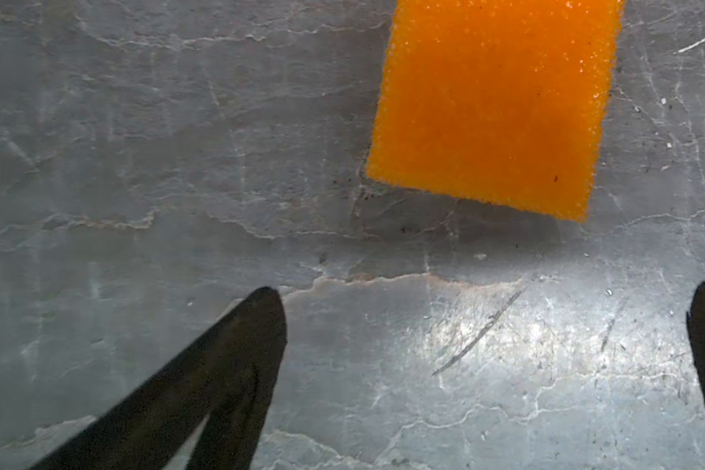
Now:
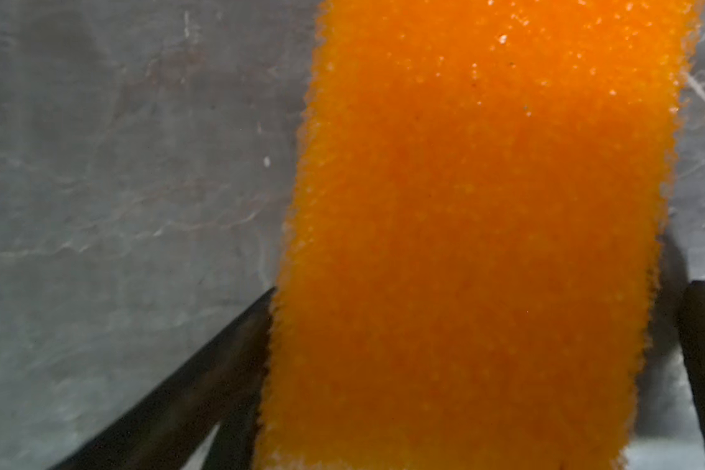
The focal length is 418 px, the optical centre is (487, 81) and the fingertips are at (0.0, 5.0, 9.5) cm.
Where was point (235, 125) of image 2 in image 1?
out of view
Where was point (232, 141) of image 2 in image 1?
out of view
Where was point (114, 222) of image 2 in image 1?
[285, 22]
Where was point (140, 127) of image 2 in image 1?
out of view
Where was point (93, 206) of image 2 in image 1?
[271, 10]
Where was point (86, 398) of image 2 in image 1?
[254, 142]
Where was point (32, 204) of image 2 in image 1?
[228, 6]
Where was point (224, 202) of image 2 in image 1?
[361, 14]
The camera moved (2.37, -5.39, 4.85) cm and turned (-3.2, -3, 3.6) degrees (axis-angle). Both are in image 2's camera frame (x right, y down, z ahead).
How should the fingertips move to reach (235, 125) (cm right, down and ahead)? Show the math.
Same point in image 1: out of view, so can't triangulate
Estimated depth ~ 9.7 cm
Right of the camera = (x - centre x) * depth / focal length = (235 - 487) * 9.7 / 418 = -5.8 cm
Down from the camera = (y - centre y) * depth / focal length = (125 - 81) * 9.7 / 418 = 1.0 cm
From the fingertips = (right, down, depth) - fingertips = (-5.8, 1.0, 9.7) - (0.0, 5.0, 9.5) = (-5.8, -4.0, 0.2) cm
Between the fingers? no
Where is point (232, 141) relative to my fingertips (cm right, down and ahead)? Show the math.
Same point in image 1: out of view, so can't triangulate
Estimated depth ~ 9.7 cm
Right of the camera = (x - centre x) * depth / focal length = (232 - 487) * 9.7 / 418 = -5.9 cm
Down from the camera = (y - centre y) * depth / focal length = (141 - 81) * 9.7 / 418 = 1.4 cm
From the fingertips = (right, down, depth) - fingertips = (-5.9, 1.4, 9.7) - (0.0, 5.0, 9.5) = (-5.9, -3.6, 0.2) cm
Between the fingers? no
